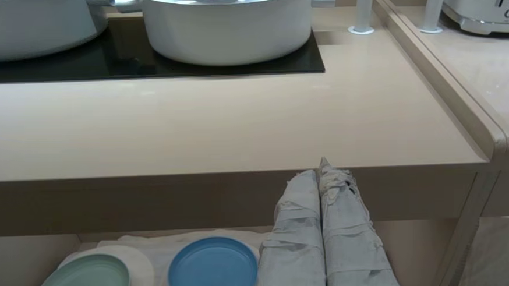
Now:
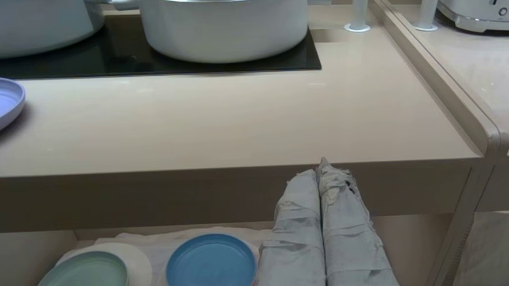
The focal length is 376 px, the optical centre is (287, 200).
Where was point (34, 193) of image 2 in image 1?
[35, 197]
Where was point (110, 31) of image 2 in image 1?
[113, 33]
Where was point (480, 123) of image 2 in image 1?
[485, 127]
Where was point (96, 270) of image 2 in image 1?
[98, 273]
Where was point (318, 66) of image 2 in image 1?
[322, 69]
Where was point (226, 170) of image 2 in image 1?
[228, 175]
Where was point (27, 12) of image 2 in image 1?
[30, 15]
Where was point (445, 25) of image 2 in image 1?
[450, 27]
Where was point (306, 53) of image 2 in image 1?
[310, 55]
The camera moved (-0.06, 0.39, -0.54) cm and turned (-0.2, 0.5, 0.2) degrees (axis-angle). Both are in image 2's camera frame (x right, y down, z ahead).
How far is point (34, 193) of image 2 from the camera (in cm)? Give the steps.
Match in image 1: (35, 197)
Lens distortion: small
Corrected for the turn = (35, 197) rotated by (0.2, -0.5, -0.2) degrees = (30, 197)
Shift in x = 30 - 34 = -4 px, too small to triangulate
Depth by eye ~ 43.7 cm
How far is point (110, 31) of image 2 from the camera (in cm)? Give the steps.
Match in image 1: (113, 33)
Lens distortion: small
Corrected for the turn = (113, 33) rotated by (0.2, -0.5, -0.2) degrees = (108, 31)
Shift in x = 108 - 110 = -2 px, too small to triangulate
Depth by eye ~ 77.7 cm
